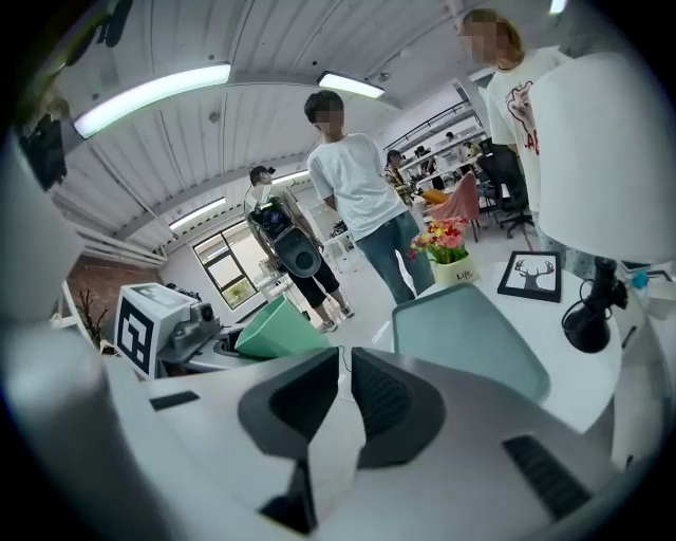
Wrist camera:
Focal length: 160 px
Operator: What's the extra depth of the surface at (223, 276) beyond the cup at pixel (276, 330), in inches? Tell me briefly.
Robot: The gap is 146.8 inches.
Operator: what is distance of the surface at (459, 320) to the camera
Report lengths in inches. Tell me briefly.
Robot: I'd estimate 11.9 inches.
Operator: Is the surface at (468, 153) located more distant from the camera compared to the tray at pixel (471, 338)? True or false?
Robot: true
Operator: The surface at (211, 183) or the surface at (361, 229), which one's closer? Tell me briefly.
Robot: The surface at (361, 229) is nearer the lens.
